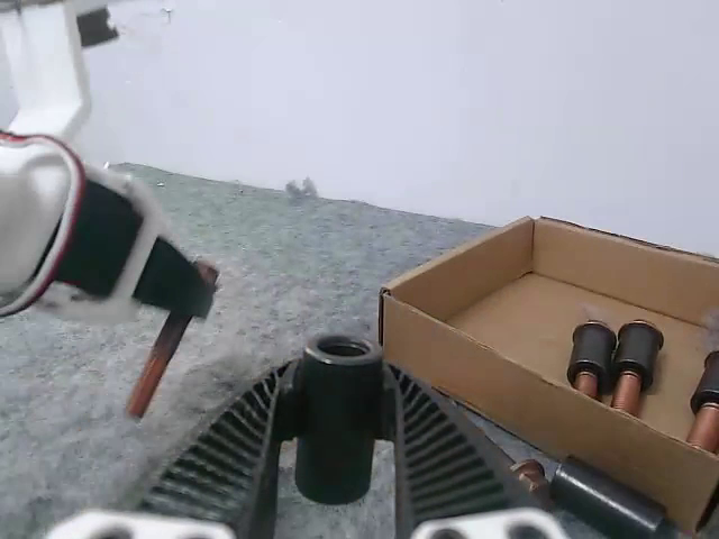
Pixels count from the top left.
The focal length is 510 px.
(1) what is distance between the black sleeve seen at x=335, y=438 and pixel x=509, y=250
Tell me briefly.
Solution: About 23.5 cm.
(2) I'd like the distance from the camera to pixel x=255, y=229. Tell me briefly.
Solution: Around 43.9 cm.
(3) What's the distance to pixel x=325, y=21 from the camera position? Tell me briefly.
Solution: Somewhere near 44.9 cm.
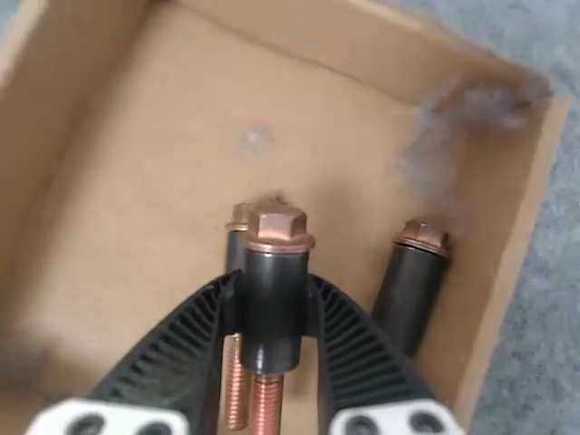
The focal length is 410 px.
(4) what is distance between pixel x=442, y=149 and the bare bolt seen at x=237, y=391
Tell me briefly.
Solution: About 12.8 cm.
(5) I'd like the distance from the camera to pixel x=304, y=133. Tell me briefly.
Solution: Around 17.5 cm.
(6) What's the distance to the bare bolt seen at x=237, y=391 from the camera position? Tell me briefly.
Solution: Somewhere near 13.0 cm.
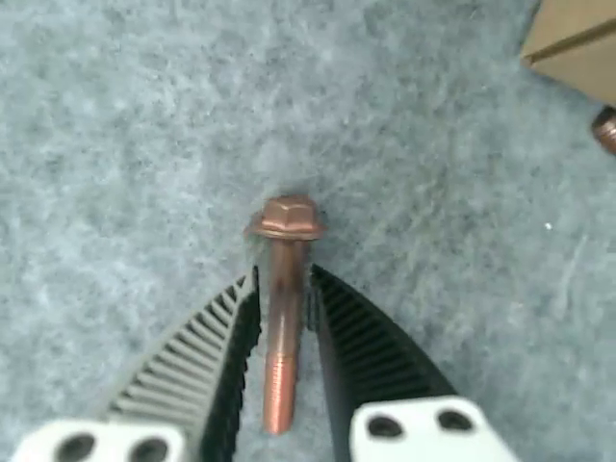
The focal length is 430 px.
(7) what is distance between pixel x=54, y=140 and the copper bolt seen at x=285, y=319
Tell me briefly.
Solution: About 8.2 cm.
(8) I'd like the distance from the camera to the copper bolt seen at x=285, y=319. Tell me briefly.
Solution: Around 12.1 cm.
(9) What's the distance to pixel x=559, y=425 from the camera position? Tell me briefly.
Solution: Somewhere near 14.3 cm.
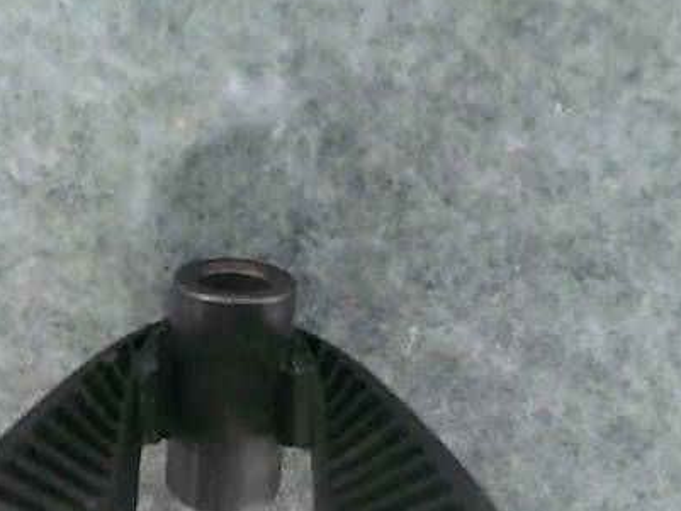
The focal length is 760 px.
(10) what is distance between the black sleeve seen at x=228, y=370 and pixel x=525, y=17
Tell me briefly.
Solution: About 7.4 cm.
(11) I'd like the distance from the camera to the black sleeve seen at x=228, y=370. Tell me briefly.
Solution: Around 11.0 cm.
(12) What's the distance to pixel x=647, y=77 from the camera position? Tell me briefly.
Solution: Somewhere near 13.2 cm.
